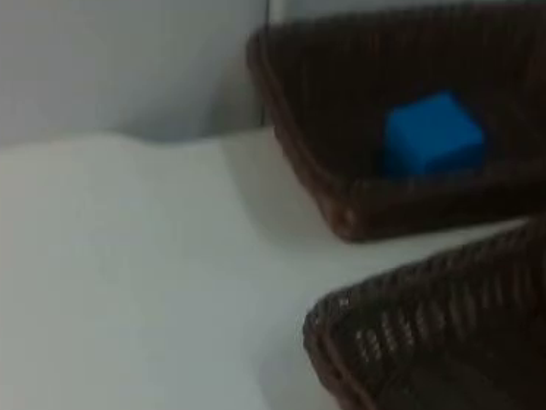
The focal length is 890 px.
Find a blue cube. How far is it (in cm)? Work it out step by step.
Pixel: (431, 135)
Edge pixels: (385, 142), (479, 126)
Apparent span = sqrt((479 - 385)**2 + (142 - 126)**2) = 95 px
Actual span ~ 6.3 cm
Depth = focal length * actual span / apparent span = 890 * 6.3 / 95 = 59.0 cm
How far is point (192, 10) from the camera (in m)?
0.629
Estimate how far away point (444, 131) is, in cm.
60.1
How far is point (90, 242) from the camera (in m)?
0.603
